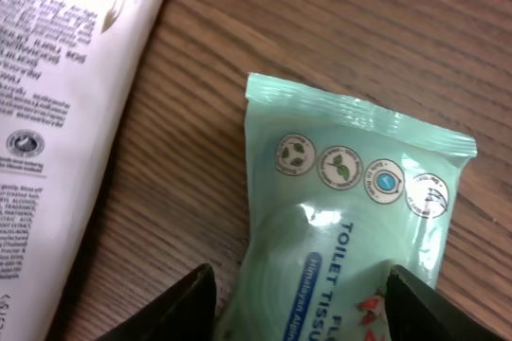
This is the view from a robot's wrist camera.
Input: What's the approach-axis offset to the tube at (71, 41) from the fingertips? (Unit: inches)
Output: ~1.2 inches
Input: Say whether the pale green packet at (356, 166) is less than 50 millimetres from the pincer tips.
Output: yes
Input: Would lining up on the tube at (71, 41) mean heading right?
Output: no
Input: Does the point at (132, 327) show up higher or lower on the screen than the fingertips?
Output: lower
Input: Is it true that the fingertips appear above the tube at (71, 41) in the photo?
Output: no
